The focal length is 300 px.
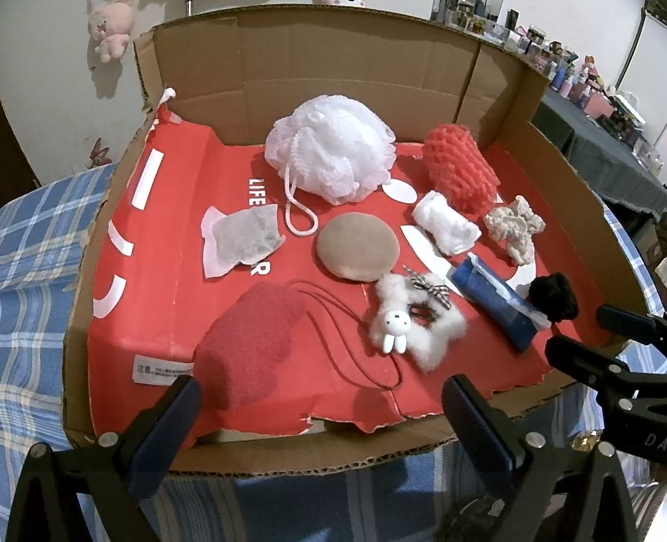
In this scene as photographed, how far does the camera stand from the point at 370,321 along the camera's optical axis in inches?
6.66

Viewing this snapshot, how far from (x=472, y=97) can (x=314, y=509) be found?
1.169 ft

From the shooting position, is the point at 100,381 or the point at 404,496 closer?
the point at 100,381

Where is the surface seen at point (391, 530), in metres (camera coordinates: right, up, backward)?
(0.033, -0.133, -0.107)

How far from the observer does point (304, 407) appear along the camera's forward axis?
0.13m

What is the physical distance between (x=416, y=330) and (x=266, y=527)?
0.13 m

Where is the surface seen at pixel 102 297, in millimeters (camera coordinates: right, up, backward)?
(-112, -11, -112)

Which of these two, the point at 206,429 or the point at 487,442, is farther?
the point at 206,429

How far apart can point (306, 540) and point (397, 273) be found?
0.16m

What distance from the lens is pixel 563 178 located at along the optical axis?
0.678 ft

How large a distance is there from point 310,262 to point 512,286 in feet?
0.52

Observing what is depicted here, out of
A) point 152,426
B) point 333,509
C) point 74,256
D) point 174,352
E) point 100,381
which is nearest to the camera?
point 152,426

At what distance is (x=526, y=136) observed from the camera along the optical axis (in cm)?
24.2

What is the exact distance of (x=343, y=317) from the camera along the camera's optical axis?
0.556ft

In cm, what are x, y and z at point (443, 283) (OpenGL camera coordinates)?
(6.9, -0.7, -17.7)

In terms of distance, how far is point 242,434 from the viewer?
0.12 m

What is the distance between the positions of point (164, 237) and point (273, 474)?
14.5cm

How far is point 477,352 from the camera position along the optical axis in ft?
0.54

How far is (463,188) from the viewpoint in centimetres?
21.5

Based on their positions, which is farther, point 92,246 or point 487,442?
point 92,246

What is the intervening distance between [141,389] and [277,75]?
0.24 meters

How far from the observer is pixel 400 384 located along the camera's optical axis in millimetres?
148

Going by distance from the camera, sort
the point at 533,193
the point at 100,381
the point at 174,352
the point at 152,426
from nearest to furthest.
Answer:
the point at 152,426 < the point at 100,381 < the point at 174,352 < the point at 533,193
